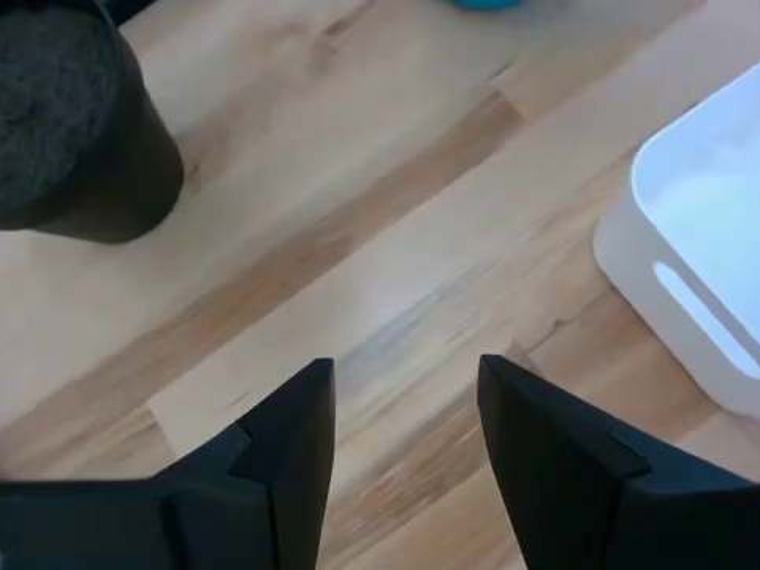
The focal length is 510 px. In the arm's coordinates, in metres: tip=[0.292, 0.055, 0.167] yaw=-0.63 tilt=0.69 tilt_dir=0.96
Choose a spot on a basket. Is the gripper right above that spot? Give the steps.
Basket: pixel (735, 269)
Spot straight below the gripper: (382, 436)
Gap right in the image ≈ 0.194 m
Gap up in the image ≈ 0.086 m
Image right, in the arm's axes = (cos(yaw), sin(yaw)) = (cos(-0.63), sin(-0.63)) = (0.808, -0.589)
Image up, in the arm's axes = (-sin(yaw), cos(yaw)) = (0.589, 0.808)
Move = gap right × image right + gap up × image up = 0.194 × (0.808, -0.589) + 0.086 × (0.589, 0.808) = (0.207, -0.045) m
Target = tip + move = (0.292, 0.055) + (0.207, -0.045) = (0.499, 0.010) m
Distance to move = √(0.207² + (-0.045)²) = 0.212 m
Lined up (within 0.02 m)? 0.212 ≥ 0.02, so no
